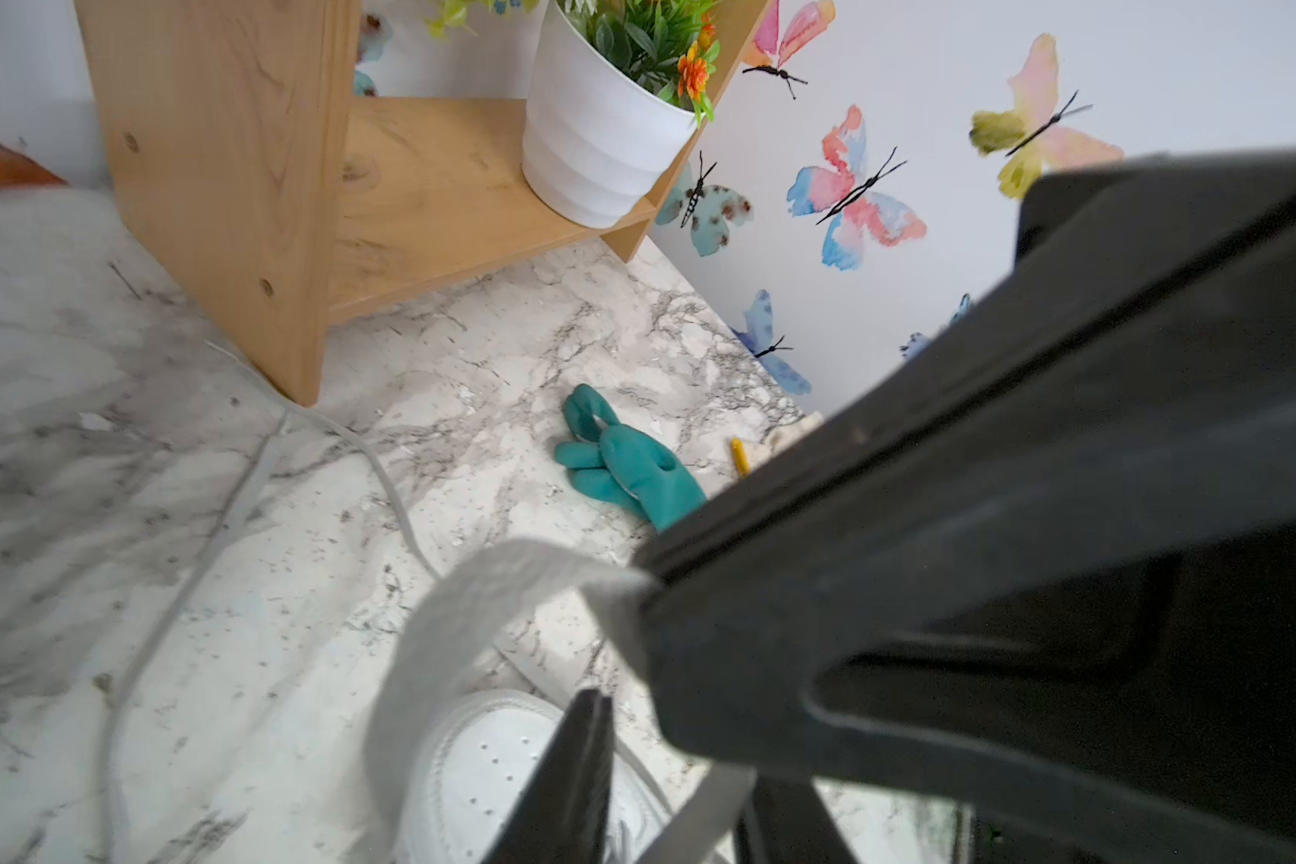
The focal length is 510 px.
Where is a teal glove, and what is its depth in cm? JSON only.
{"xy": [627, 470], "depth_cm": 36.4}
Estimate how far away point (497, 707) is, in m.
0.235
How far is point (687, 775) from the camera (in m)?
0.313
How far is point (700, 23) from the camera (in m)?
0.355
